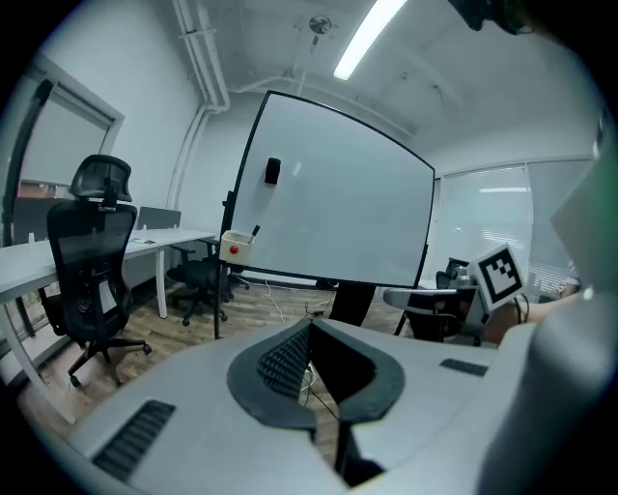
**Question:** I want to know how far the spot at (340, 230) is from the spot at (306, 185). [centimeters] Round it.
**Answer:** 27 centimeters

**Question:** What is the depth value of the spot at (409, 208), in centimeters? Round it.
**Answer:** That's 79 centimeters.

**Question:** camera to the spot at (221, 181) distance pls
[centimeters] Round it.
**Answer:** It's about 190 centimeters away.

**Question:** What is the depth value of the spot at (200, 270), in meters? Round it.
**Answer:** About 1.27 meters from the camera.

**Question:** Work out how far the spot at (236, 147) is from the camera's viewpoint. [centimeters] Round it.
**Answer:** 185 centimeters or so.

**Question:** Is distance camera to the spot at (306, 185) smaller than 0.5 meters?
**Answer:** no

